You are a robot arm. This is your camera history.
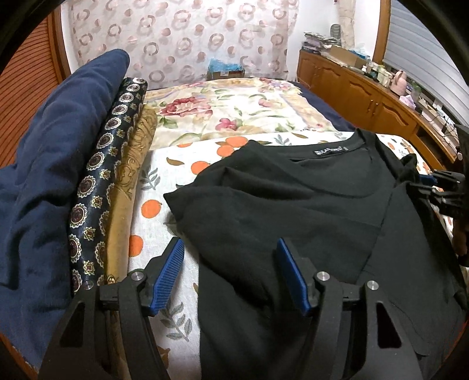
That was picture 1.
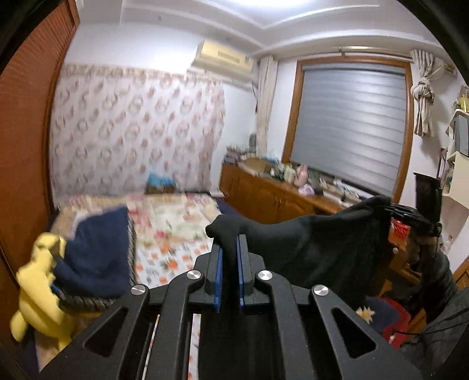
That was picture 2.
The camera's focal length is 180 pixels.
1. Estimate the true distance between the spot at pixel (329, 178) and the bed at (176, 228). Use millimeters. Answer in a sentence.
Taking depth into account, the spot at pixel (329, 178) and the bed at (176, 228) are 1593mm apart.
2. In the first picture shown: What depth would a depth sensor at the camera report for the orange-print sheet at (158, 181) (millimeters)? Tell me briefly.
The orange-print sheet at (158, 181) is at a depth of 176mm.
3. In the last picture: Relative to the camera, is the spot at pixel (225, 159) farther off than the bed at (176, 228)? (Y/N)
Y
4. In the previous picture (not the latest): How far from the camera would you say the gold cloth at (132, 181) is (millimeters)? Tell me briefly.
The depth of the gold cloth at (132, 181) is 135mm.
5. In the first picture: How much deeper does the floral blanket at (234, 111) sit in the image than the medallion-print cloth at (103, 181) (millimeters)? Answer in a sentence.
Along the optical axis, the floral blanket at (234, 111) lies beyond the medallion-print cloth at (103, 181) by 662mm.
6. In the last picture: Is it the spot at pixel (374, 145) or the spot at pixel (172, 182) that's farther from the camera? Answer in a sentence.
Checking the spot at pixel (374, 145) against the spot at pixel (172, 182), the farther from the camera turns out to be the spot at pixel (172, 182).
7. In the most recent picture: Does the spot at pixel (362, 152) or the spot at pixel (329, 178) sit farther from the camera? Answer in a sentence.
Between the spot at pixel (362, 152) and the spot at pixel (329, 178), the greater distance from the camera belongs to the spot at pixel (329, 178).
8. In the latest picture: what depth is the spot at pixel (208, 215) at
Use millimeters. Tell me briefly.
The spot at pixel (208, 215) sits 1385mm from the camera.
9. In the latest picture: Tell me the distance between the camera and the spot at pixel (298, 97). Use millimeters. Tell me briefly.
The spot at pixel (298, 97) sits 1892mm from the camera.
